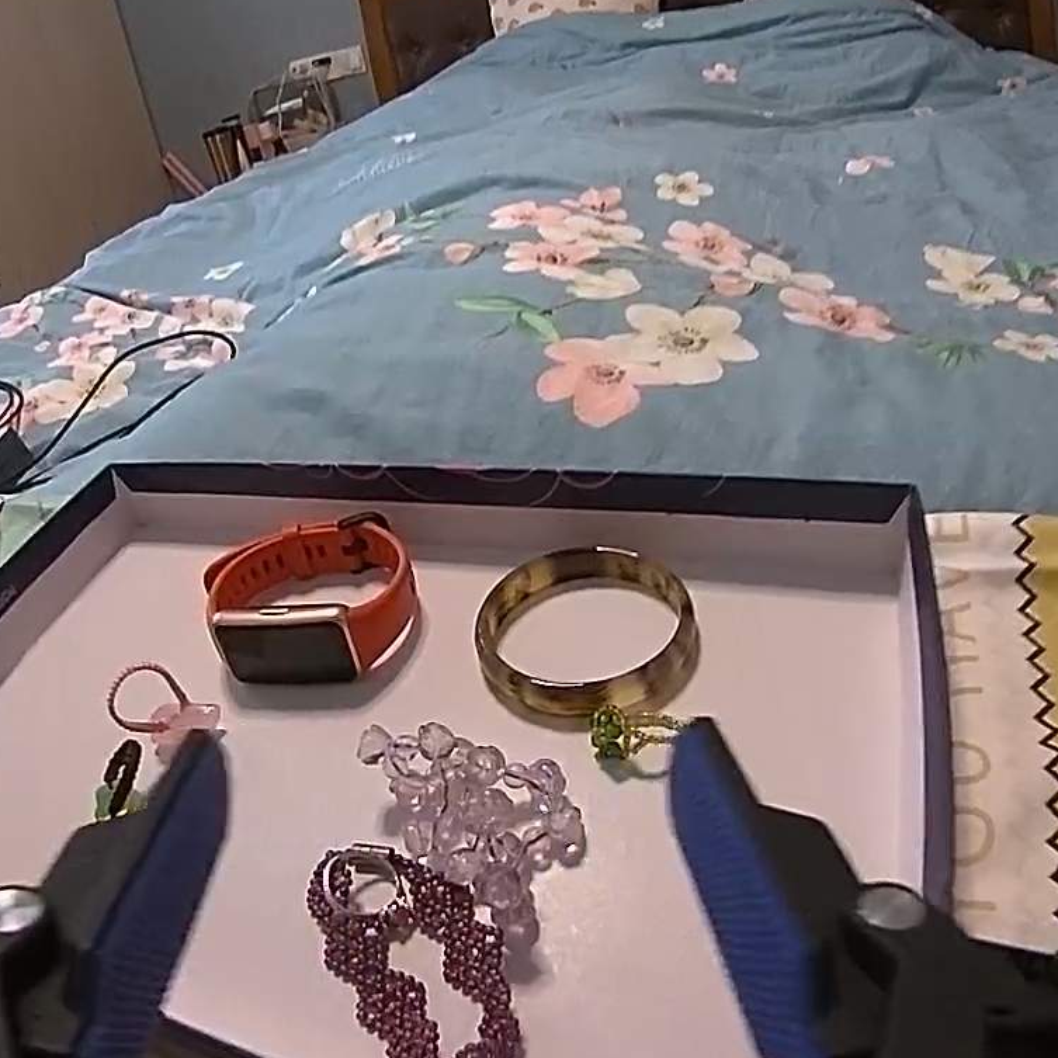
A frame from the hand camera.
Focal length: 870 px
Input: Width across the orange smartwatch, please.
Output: Around 62 mm.
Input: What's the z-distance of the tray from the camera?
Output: Around 240 mm.
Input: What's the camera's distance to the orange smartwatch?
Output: Around 245 mm.
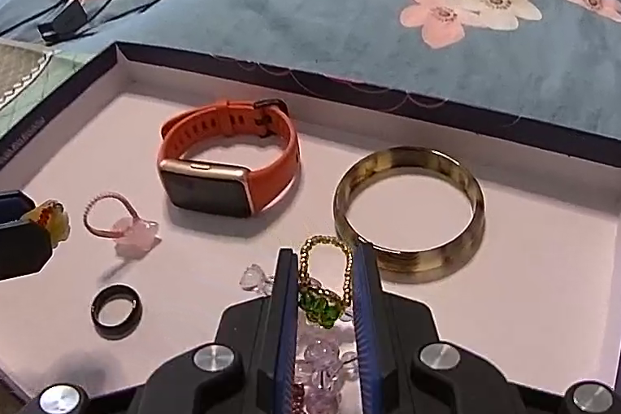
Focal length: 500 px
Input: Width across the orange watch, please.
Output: Around 63 mm.
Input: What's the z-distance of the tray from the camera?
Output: Around 167 mm.
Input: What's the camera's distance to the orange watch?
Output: Around 208 mm.
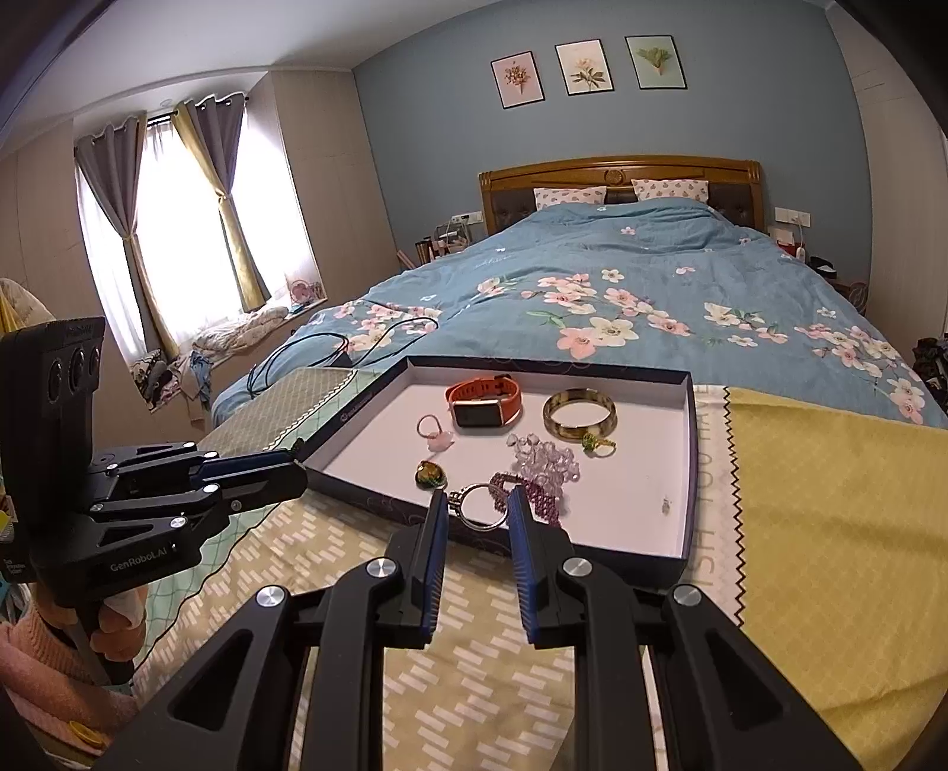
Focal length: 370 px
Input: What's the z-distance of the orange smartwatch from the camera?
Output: Around 304 mm.
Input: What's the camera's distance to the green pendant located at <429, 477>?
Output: Around 265 mm.
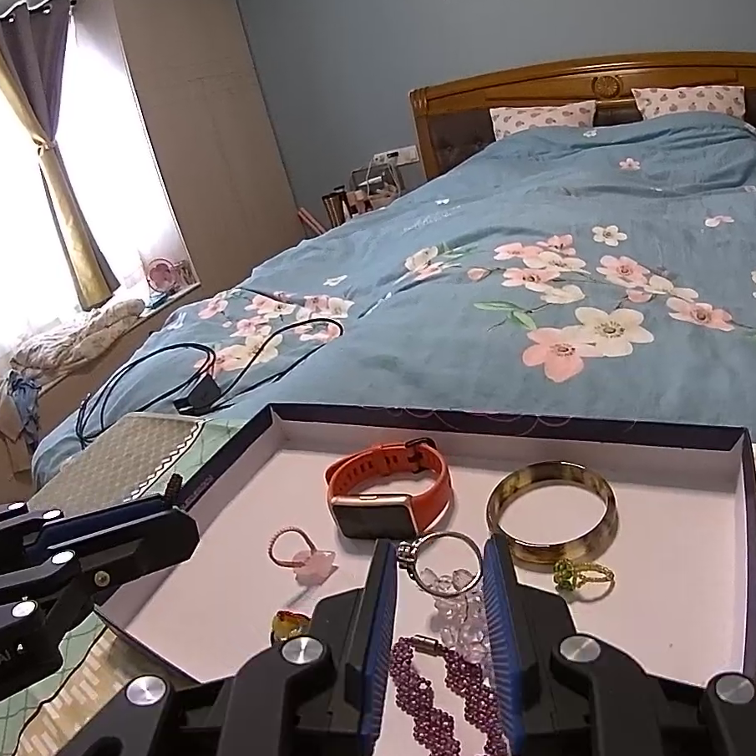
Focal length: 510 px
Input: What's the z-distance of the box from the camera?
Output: Around 182 mm.
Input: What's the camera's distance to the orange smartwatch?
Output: Around 248 mm.
